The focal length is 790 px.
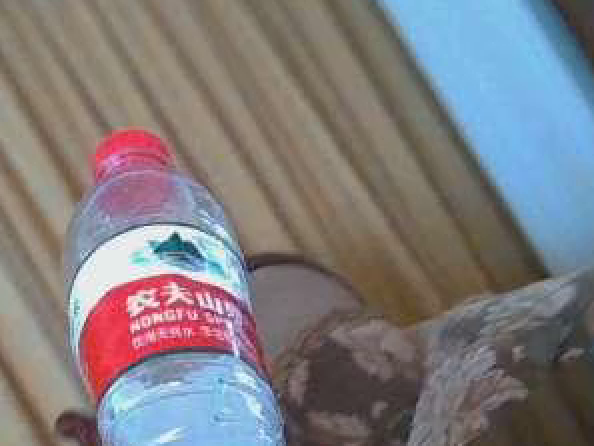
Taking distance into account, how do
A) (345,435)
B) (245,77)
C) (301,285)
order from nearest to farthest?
(345,435) → (301,285) → (245,77)

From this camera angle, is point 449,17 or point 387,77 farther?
point 387,77

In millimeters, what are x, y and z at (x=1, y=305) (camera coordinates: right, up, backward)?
(-837, -230, -2132)

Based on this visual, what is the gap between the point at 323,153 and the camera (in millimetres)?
2834

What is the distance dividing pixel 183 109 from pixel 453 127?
1.049 meters

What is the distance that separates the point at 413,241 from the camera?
114.97 inches

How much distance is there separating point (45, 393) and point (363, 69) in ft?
5.492

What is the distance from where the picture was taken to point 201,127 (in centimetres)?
265.9

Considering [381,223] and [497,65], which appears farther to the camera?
[381,223]

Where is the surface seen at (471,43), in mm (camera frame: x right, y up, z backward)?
(487, 511, -2429)

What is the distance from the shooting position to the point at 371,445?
1.588 metres

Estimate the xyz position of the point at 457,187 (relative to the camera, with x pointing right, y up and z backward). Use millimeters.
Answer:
(576, 125, -3064)

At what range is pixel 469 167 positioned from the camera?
122.08 inches

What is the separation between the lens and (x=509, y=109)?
7.959 feet

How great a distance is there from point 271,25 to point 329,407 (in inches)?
67.52

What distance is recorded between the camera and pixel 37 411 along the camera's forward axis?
2.095m

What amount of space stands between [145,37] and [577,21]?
4.321 feet

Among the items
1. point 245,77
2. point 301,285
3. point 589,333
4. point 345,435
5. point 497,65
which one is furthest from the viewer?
point 245,77

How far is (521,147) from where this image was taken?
8.044ft

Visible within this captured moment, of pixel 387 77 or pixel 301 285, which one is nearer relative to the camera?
pixel 301 285

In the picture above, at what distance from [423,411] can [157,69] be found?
5.236 feet

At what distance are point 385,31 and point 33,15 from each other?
1310 millimetres

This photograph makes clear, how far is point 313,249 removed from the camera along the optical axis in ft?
8.782
